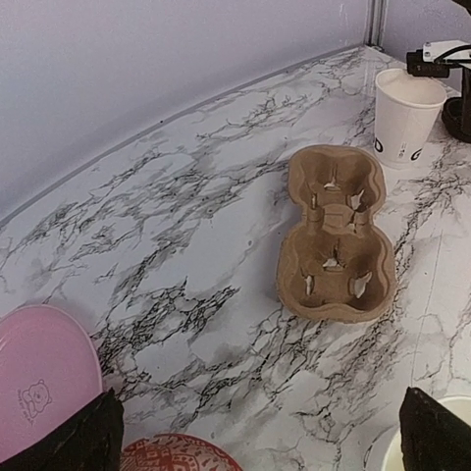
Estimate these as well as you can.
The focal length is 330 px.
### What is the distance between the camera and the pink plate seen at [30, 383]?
~27.7 centimeters.

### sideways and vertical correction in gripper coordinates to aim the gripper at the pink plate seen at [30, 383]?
Left by 24.5 centimeters, down by 16.6 centimeters.

